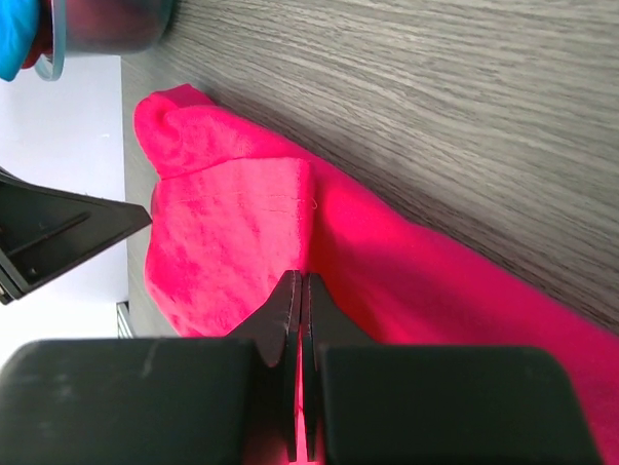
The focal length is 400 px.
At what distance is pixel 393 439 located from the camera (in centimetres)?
3.0

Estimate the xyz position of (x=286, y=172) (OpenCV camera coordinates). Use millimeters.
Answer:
(-9, -24, 163)

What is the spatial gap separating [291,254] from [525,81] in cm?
10.4

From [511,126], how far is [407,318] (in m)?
0.064

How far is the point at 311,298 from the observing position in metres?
0.111

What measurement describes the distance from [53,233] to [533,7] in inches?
10.02

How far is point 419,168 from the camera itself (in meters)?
0.135

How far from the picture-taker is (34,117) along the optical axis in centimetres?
43.7

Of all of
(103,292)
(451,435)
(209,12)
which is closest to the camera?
(451,435)

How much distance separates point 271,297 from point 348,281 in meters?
0.042

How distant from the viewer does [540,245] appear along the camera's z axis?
4.23 inches

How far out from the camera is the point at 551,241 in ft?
0.344

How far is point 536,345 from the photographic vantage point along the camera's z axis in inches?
3.90

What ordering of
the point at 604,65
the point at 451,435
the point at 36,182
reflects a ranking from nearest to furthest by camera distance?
the point at 451,435
the point at 604,65
the point at 36,182

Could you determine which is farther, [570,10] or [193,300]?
[193,300]

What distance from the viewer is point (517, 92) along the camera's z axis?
106mm

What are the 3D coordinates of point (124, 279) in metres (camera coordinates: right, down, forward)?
(-0.281, 0.072, 0.609)

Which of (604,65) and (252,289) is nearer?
(604,65)

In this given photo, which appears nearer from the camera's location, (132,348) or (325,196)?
(132,348)

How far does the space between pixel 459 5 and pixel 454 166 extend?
0.046m

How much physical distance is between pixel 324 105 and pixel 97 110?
401mm

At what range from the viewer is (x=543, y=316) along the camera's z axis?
0.100 metres

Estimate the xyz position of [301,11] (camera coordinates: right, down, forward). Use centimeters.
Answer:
(-0.4, -9.4, 17.1)
